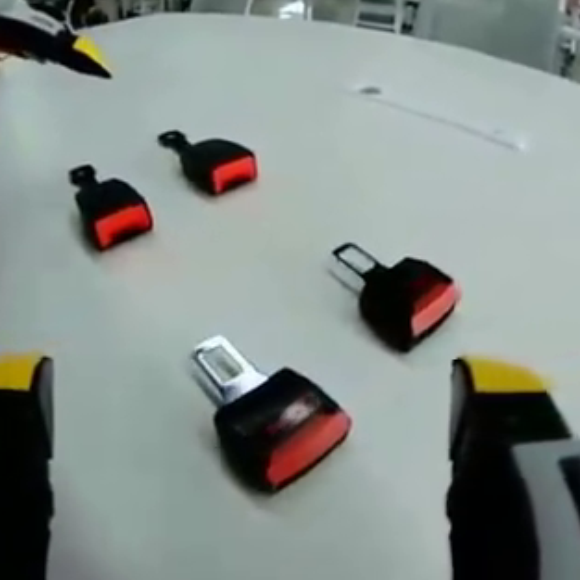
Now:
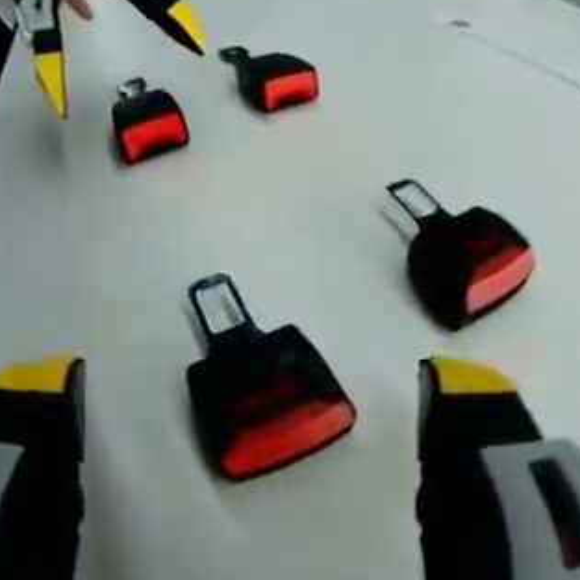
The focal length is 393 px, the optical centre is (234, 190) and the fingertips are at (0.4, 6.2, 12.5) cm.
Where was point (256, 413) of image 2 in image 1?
[278, 434]
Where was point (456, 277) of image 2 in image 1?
[402, 311]
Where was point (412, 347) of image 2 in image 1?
[376, 370]
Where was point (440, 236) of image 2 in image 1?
[381, 285]
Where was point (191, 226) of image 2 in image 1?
[171, 300]
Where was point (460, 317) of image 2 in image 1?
[408, 341]
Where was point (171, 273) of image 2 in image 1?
[166, 342]
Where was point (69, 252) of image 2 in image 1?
[66, 334]
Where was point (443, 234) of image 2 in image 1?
[383, 283]
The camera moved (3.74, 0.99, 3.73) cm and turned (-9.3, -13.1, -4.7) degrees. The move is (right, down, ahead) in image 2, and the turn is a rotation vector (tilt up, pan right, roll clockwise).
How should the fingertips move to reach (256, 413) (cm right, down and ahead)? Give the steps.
Same point in image 1: (278, 434)
Lens distortion: significant, but it mostly cancels in the depth
Without the rotation = (278, 434) rotated by (9.3, 13.1, 4.7) degrees = (348, 368)
Disparity in x = 348 − 256 = 92 px
Pixels from centre = 348 − 234 = 114 px
Depth = (focal length × move right − pixels from centre × move ahead) / disparity = (393 × 3.74 − 114 × 3.73) / 92 = (1469.82 − 425.22) / 92 = 1044.6 / 92 = 11.4 cm
Right of the camera ≈ 0.7 cm
Down from the camera ≈ 7.4 cm
Offset = (right, down, depth) − fingertips = (0.7, 7.4, 11.4) − (0.4, 6.2, 12.5) = (0.3, 1.2, -1.1) cm
Between the fingers? maybe
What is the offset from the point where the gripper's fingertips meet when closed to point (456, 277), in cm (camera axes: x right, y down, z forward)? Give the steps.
Same point in image 1: (402, 311)
Lens distortion: too large to triangulate
Depth by eye ≈ 13.5 cm
Right of the camera ≈ 8.8 cm
Down from the camera ≈ 3.4 cm
Offset = (right, down, depth) − fingertips = (8.8, 3.4, 13.5) − (0.4, 6.2, 12.5) = (8.4, -2.8, 1.0) cm
Between the fingers? no
